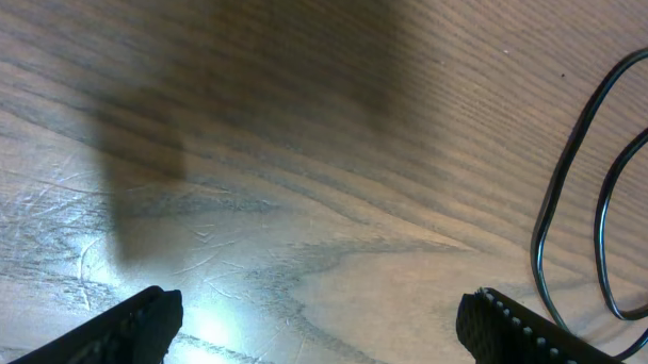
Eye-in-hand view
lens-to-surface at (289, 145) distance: 140 mm.
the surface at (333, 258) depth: 157 mm.
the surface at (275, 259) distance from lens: 148 mm.
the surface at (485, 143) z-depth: 172 mm.
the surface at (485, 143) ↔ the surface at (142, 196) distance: 156 mm.
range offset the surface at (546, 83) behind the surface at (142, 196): 51 mm.
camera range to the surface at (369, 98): 147 mm.
